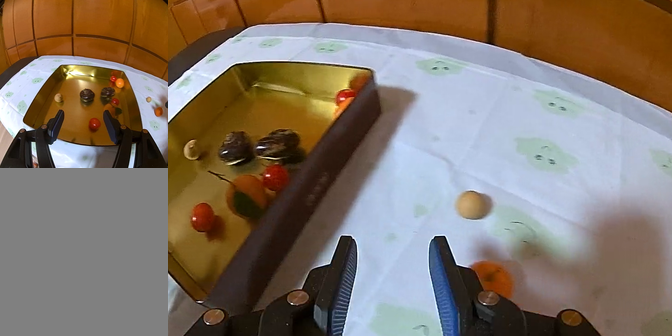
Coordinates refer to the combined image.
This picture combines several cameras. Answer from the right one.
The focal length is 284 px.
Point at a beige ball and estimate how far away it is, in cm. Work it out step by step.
Location: (472, 204)
Endpoints: (469, 219), (477, 192)
Size in the image = sqrt((477 - 469)^2 + (219 - 192)^2) = 28 px
Actual size: about 2.3 cm
Depth = focal length * actual size / size in the image = 284 * 2.3 / 28 = 23.3 cm
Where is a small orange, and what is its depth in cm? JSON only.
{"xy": [493, 278], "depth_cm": 16.8}
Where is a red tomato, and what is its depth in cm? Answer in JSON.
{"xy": [203, 217], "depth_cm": 23.6}
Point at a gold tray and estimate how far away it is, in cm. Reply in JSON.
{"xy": [315, 188], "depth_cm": 24.2}
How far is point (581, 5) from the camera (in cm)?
28.5
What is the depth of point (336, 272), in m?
0.093
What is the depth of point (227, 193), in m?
0.232
